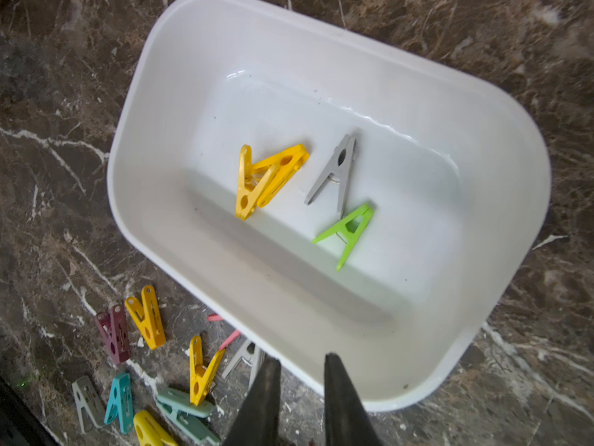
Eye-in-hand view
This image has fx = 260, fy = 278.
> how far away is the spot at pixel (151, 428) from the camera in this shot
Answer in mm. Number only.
259
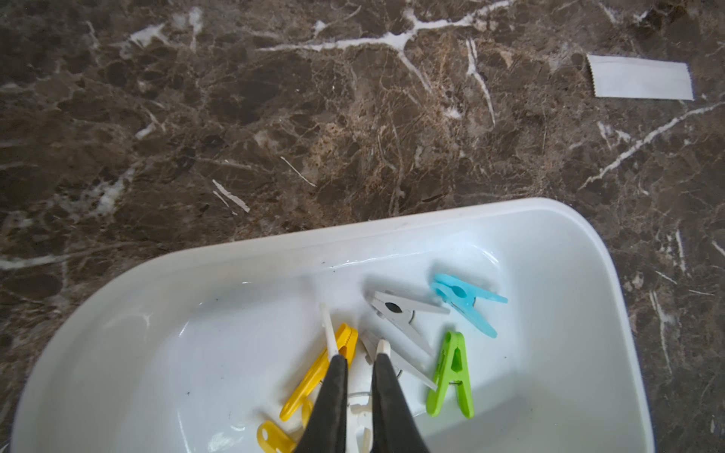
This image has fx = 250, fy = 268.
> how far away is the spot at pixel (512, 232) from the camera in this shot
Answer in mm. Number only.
153
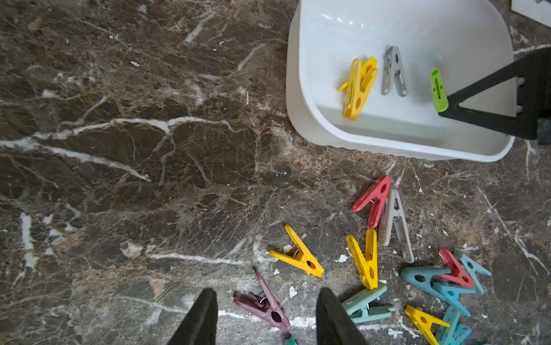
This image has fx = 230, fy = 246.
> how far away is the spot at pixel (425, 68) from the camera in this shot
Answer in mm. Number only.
298
